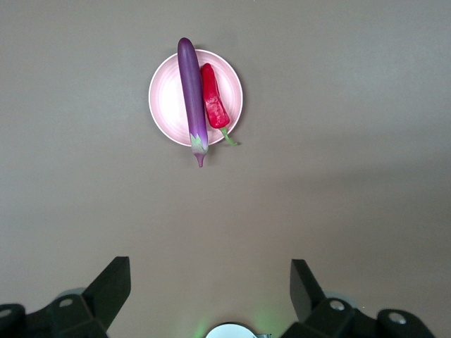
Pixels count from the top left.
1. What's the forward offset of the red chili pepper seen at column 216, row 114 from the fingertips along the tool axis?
39.8 cm.
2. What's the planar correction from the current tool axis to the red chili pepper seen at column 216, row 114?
Left 1.3 cm and up 14.3 cm.
